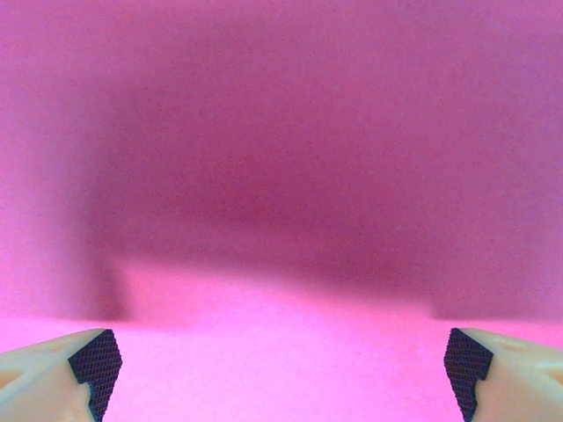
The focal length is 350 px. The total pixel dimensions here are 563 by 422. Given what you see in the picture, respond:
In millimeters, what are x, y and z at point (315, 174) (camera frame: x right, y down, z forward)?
(9, -10, 90)

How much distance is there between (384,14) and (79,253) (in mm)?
100

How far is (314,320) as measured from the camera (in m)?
0.103

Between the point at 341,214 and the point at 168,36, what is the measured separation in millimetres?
61

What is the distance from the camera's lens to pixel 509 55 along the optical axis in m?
0.081

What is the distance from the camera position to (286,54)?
8.1 cm

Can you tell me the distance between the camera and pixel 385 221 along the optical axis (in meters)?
0.094

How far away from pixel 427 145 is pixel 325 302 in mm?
52

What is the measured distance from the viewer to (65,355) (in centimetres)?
7.4

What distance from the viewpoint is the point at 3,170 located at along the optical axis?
0.090 metres

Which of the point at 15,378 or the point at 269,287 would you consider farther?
the point at 269,287

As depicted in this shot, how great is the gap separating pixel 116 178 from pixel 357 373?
92 mm

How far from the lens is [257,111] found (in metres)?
0.085

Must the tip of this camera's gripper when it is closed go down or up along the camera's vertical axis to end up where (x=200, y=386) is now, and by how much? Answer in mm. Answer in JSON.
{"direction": "down", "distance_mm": 20}

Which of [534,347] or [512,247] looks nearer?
[534,347]

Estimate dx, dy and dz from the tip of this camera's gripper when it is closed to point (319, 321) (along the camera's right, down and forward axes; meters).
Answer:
(0.011, -0.003, 0.010)

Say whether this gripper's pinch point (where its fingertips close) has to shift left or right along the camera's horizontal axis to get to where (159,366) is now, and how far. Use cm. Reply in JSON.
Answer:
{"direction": "left", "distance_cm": 3.9}

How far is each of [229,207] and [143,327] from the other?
4.7 centimetres

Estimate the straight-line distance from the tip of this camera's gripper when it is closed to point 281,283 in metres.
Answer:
0.017

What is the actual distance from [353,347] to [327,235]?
38 mm

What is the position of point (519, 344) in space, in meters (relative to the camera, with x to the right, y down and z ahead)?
(0.054, 0.030, 0.078)

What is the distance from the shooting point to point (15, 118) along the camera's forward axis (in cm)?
8.5

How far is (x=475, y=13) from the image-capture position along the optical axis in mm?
78

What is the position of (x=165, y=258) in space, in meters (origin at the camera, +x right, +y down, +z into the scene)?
(-0.033, 0.012, 0.097)

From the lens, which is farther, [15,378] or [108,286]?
[108,286]
